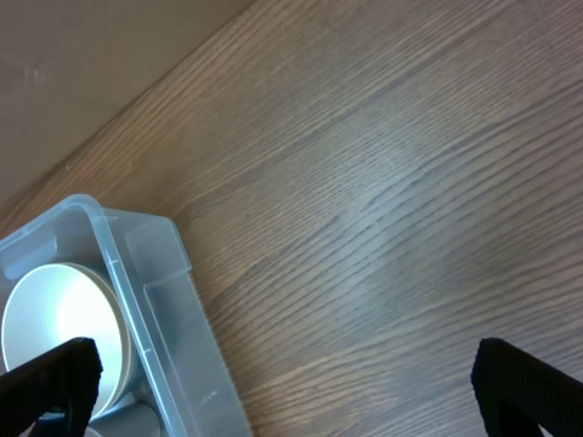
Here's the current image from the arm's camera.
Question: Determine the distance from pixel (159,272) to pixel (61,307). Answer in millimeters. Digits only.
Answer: 121

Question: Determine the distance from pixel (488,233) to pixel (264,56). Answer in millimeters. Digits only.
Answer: 291

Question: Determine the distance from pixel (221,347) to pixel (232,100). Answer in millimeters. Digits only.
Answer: 283

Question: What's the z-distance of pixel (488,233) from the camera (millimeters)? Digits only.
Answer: 360

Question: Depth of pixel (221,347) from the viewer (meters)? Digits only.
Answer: 0.450

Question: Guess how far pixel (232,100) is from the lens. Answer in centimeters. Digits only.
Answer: 44.3

